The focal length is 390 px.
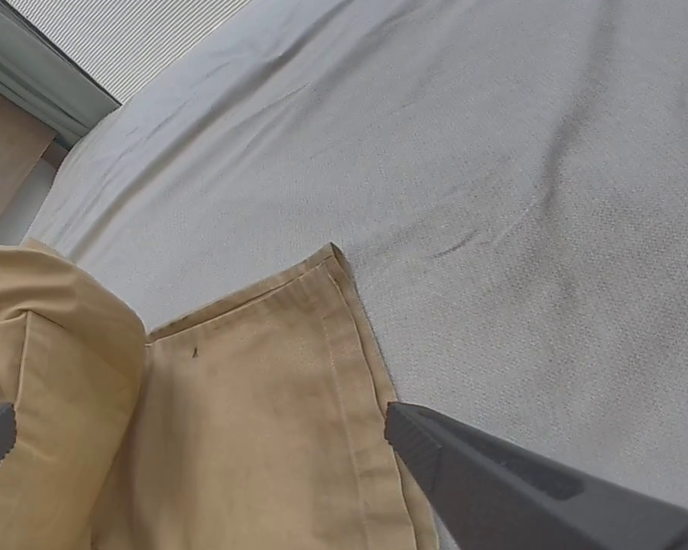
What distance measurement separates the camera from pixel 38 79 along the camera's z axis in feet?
2.99

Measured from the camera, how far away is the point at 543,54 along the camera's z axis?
0.28 meters

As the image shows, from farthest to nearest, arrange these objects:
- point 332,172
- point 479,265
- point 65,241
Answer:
1. point 65,241
2. point 332,172
3. point 479,265

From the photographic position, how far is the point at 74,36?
93.8 centimetres

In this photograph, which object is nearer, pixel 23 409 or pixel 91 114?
pixel 23 409

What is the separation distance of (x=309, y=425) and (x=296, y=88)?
0.39 m

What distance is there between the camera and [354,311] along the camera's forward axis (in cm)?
25.5

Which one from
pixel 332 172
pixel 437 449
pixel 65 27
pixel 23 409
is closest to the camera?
pixel 437 449

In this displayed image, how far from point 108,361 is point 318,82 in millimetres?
373

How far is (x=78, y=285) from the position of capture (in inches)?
7.34

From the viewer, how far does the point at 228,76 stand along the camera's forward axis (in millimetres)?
627

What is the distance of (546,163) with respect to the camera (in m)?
0.24

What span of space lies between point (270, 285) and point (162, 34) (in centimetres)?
116.6

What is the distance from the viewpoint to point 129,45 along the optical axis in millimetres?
1016

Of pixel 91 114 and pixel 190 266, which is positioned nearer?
pixel 190 266

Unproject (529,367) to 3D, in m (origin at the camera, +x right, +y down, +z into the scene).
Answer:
(0.090, 0.044, 0.194)

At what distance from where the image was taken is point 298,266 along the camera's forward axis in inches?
11.31

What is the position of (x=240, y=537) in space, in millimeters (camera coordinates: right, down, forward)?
(-50, 158, 213)

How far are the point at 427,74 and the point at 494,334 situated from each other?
0.790ft

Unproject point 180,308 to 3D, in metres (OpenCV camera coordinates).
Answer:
(-0.150, 0.034, 0.352)

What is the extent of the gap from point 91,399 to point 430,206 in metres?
0.24

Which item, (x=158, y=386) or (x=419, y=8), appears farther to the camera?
(x=419, y=8)

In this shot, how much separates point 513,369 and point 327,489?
0.11m
